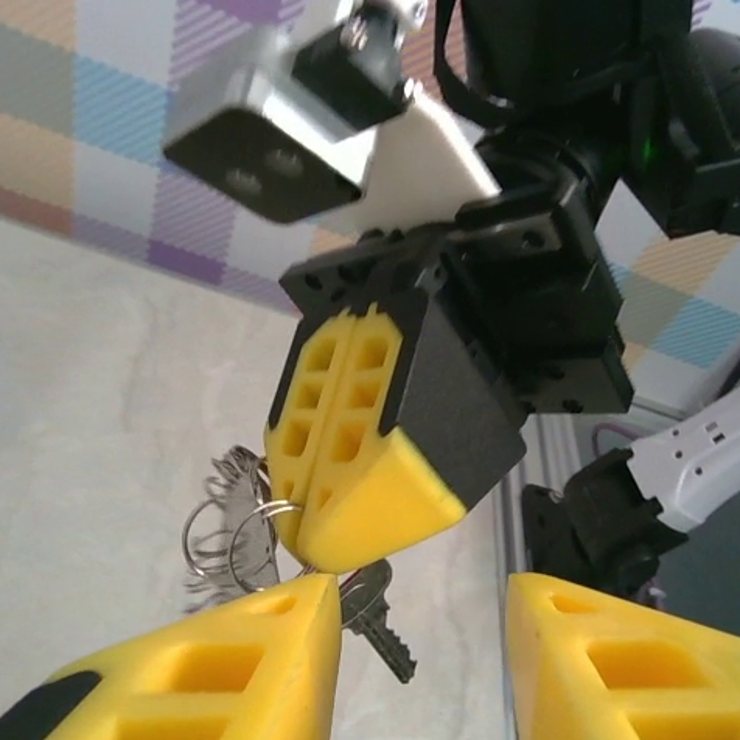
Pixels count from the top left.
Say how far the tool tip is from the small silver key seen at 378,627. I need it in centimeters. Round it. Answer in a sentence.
Measured at the fingertips, my distance to the small silver key seen at 378,627 is 8 centimeters.
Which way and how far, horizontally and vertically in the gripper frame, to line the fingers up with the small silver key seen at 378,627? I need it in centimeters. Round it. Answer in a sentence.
To center the small silver key seen at 378,627 on the tool axis, the gripper moves 1 centimeter left and 6 centimeters down.
